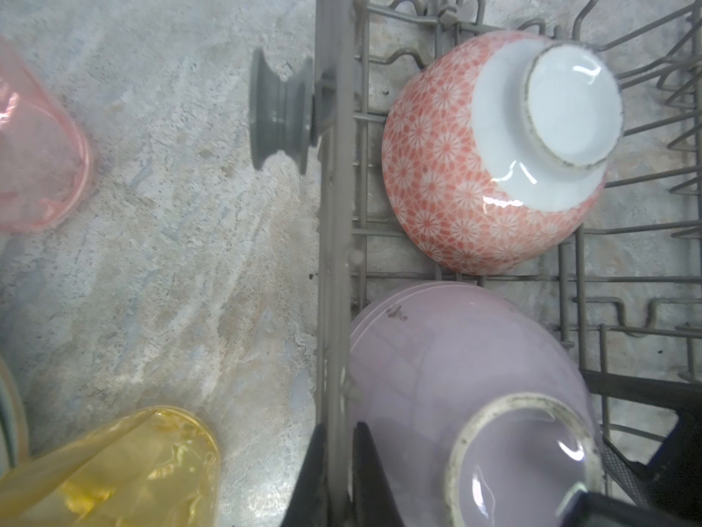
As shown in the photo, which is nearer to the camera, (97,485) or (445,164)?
(97,485)

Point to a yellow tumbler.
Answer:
(131, 466)

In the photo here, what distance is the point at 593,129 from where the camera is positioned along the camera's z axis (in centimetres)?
11.9

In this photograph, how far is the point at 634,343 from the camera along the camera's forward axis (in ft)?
0.658

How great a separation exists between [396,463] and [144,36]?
21.3 cm

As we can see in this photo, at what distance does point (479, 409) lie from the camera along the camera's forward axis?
0.252ft

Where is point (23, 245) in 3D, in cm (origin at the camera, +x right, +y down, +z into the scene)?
(-15.4, -0.8, 13.3)

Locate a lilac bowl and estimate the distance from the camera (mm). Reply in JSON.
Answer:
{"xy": [451, 360], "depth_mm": 95}

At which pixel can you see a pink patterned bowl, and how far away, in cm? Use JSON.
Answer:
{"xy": [441, 196], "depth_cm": 13.1}

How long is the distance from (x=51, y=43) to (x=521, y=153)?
22.1 centimetres

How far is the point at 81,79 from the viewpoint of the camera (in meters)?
0.143

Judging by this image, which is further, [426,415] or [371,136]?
[371,136]

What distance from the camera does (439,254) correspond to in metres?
0.152

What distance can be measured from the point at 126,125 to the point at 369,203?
0.129 metres

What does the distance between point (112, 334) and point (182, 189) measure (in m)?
0.074

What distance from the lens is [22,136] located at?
0.097 metres

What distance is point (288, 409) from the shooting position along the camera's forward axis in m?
0.153

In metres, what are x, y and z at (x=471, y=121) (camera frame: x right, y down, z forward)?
(0.048, -0.053, 0.121)

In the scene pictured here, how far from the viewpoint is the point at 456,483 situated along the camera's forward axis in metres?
0.075

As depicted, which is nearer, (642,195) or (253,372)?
(253,372)
